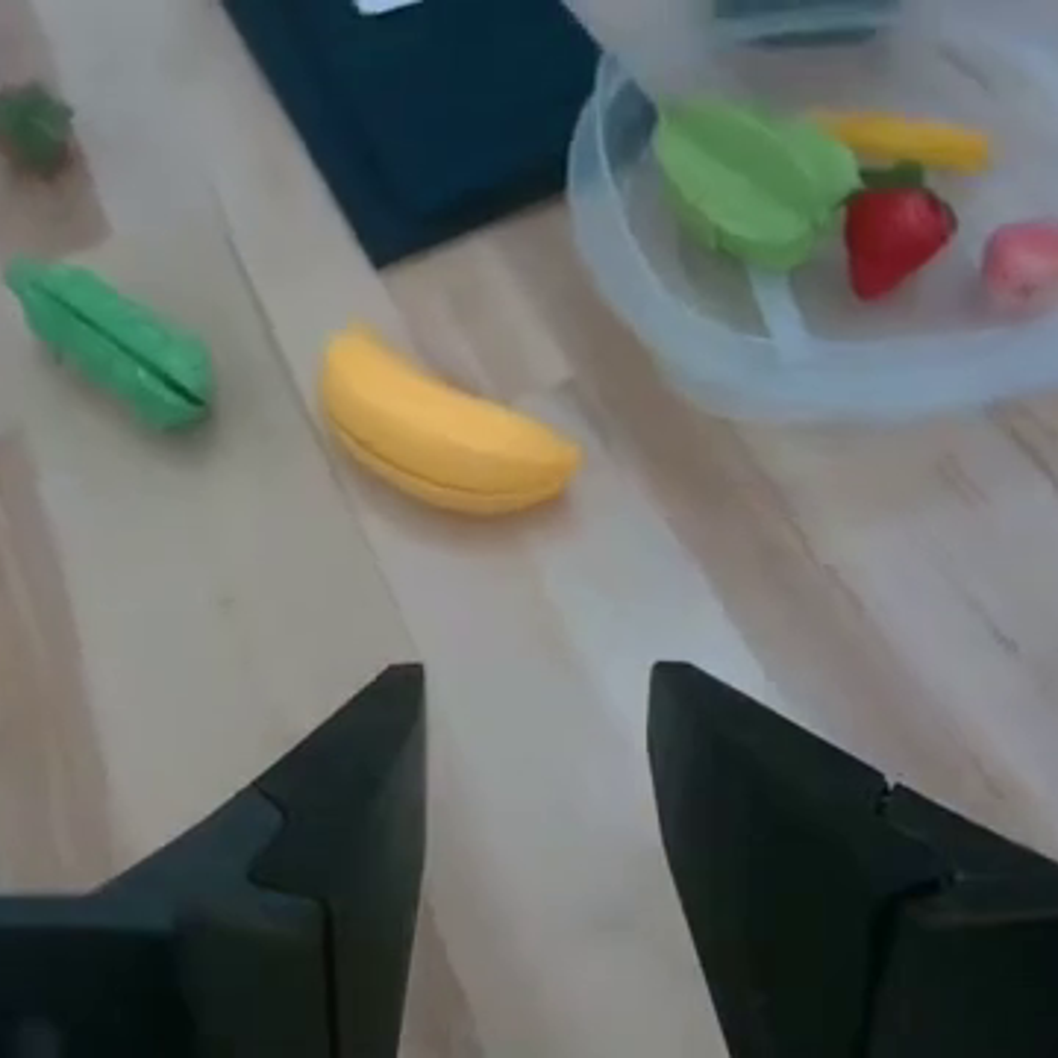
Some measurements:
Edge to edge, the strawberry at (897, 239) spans 3 cm.
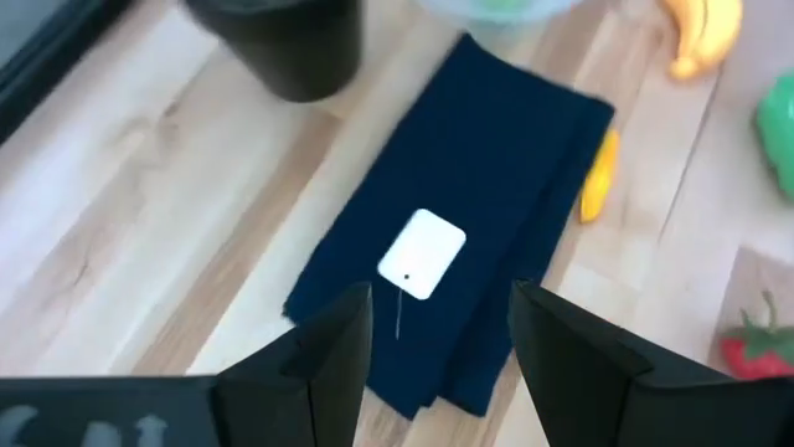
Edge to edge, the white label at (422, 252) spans 4 cm.
